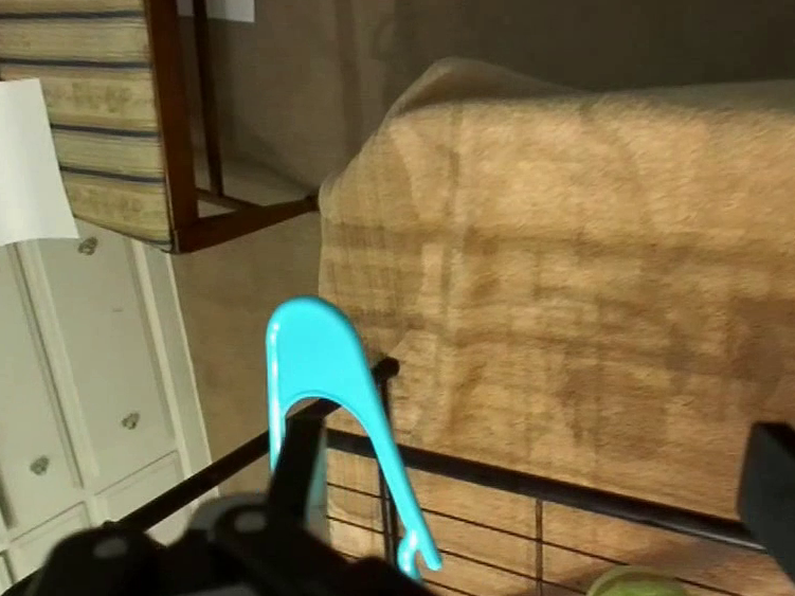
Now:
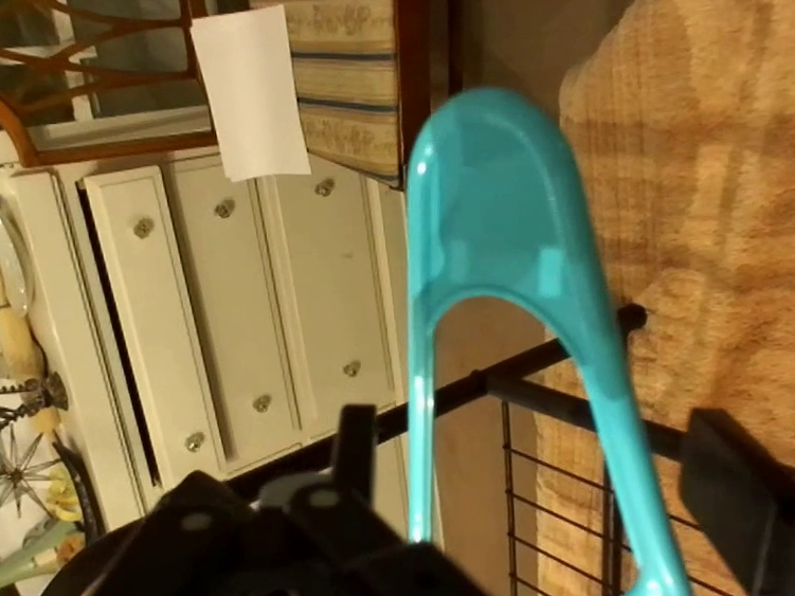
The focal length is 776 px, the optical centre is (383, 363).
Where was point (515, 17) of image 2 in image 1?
[261, 90]
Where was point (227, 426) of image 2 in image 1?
[4, 493]
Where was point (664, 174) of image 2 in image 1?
[401, 263]
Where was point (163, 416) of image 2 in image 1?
out of view
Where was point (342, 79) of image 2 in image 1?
[106, 152]
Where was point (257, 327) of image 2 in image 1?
[29, 389]
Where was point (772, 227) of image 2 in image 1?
[475, 301]
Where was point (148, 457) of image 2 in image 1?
out of view
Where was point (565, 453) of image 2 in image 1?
[350, 476]
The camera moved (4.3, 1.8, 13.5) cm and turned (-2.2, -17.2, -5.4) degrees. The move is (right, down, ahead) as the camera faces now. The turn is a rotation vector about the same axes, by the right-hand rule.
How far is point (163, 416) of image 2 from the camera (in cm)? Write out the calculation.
In image 1: out of view, so can't triangulate
Estimated depth ≈ 160.0 cm
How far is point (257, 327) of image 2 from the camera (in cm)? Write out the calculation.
In image 1: (29, 389)
Lens distortion: small
Without the rotation = (29, 389) rotated by (2.2, 17.2, 5.4) degrees = (284, 338)
Disparity in x = 284 - 257 = 27 px
Pixels from centre = 284 - 383 = -99 px
Depth = (focal length · move right - pixels from centre · move ahead) / disparity = (776 · 4.3 - (-99) · 13.5) / 27 = (3336.8 - (-1336.5)) / 27 = 4673.3 / 27 = 173.1 cm
